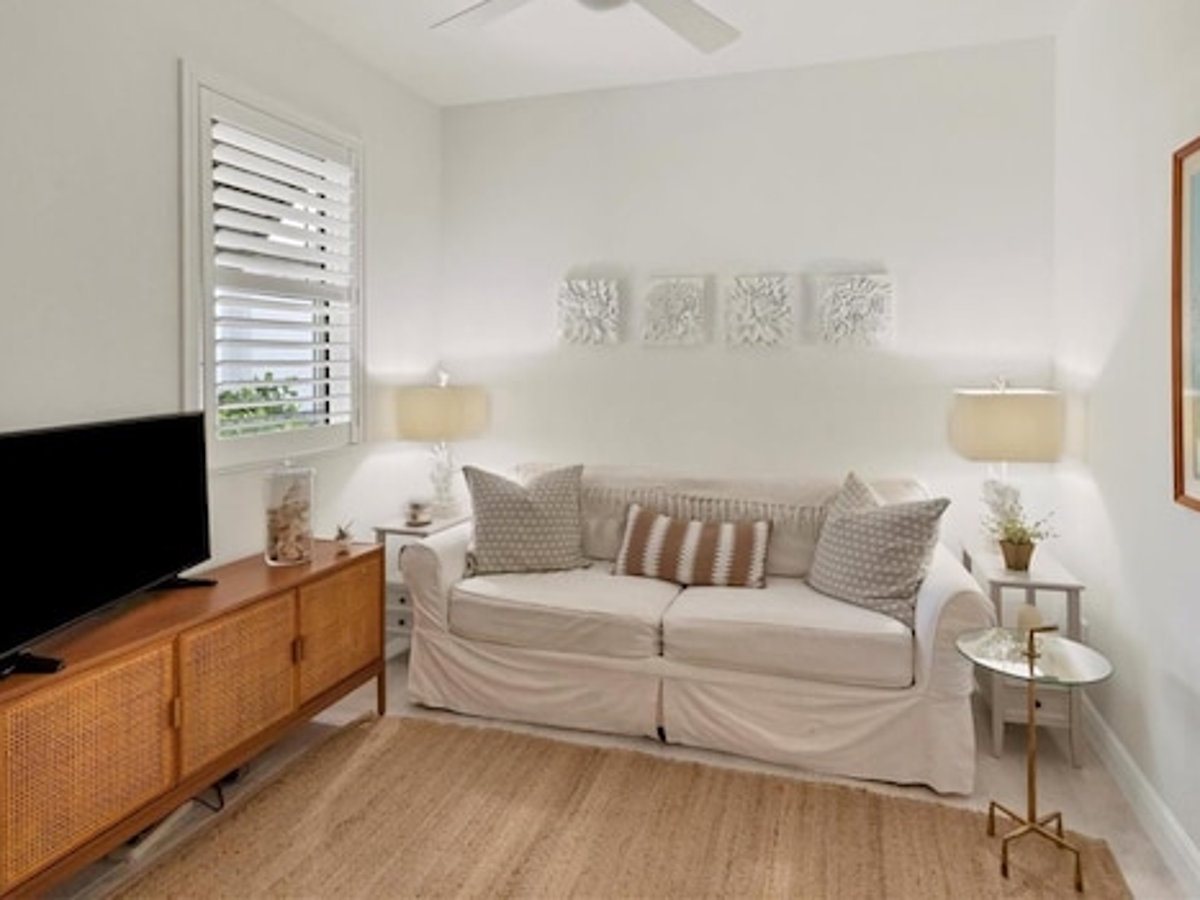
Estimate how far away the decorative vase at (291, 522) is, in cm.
268.0
